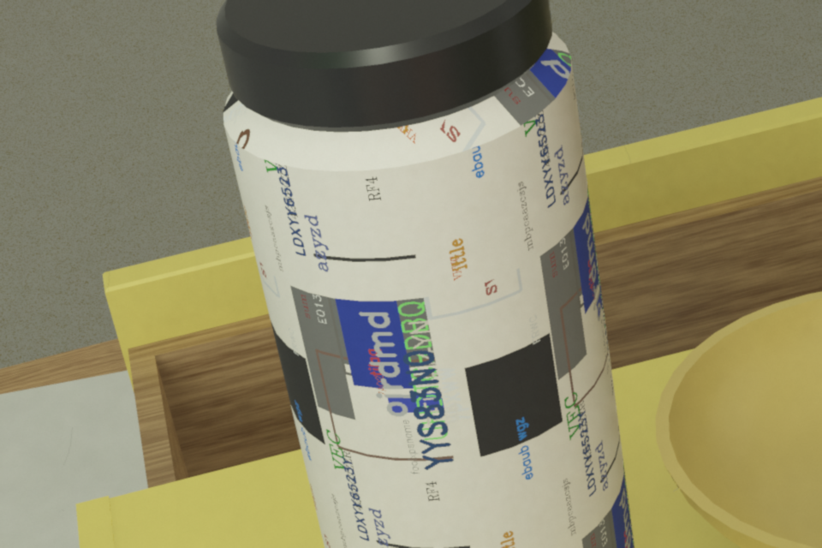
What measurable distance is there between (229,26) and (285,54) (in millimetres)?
18

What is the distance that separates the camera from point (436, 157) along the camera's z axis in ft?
1.054

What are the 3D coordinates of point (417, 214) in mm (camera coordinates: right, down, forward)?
(1, -10, 326)

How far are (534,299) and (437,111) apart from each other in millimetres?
43

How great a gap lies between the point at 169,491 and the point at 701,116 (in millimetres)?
2444

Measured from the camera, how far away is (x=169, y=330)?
60.4 cm

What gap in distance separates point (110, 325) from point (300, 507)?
7.171 ft

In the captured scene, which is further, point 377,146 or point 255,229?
point 255,229

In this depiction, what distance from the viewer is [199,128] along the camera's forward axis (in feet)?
10.164

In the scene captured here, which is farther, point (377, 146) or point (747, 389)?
point (747, 389)

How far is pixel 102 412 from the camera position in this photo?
3.319ft

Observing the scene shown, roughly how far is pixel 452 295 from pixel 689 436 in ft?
0.399

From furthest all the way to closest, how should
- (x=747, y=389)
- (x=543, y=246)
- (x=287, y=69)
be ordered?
(x=747, y=389), (x=543, y=246), (x=287, y=69)

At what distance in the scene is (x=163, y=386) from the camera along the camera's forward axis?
1.977 ft

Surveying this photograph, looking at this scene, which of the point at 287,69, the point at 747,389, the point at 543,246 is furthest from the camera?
the point at 747,389

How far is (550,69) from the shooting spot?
1.106ft

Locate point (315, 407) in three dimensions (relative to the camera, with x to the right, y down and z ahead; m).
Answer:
(-0.018, 0.025, 0.360)

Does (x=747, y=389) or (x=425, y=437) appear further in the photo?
(x=747, y=389)

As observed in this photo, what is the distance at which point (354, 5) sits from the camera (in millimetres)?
331

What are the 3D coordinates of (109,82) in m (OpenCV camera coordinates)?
(-0.524, -0.332, 3.313)

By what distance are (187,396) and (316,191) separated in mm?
291

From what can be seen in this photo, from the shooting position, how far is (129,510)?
0.476m

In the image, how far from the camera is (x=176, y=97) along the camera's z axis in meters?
3.217
